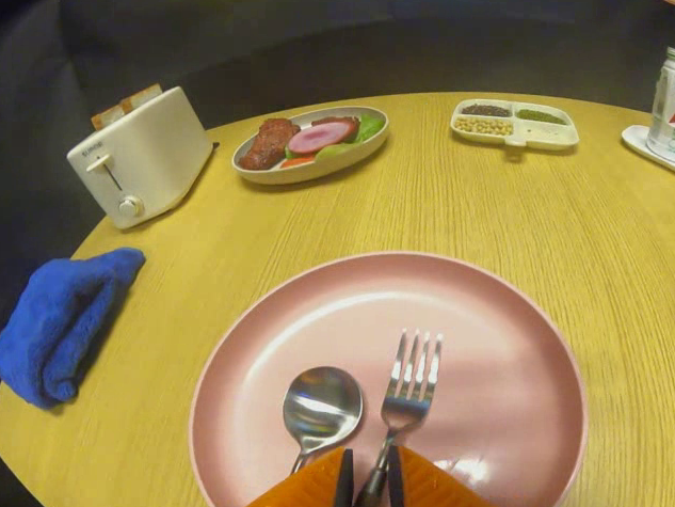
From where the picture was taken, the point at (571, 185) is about 26.9cm away.
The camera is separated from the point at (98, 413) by 20.9cm.
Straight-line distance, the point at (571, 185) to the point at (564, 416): 25.0cm.
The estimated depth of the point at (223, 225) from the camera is 34.6cm.
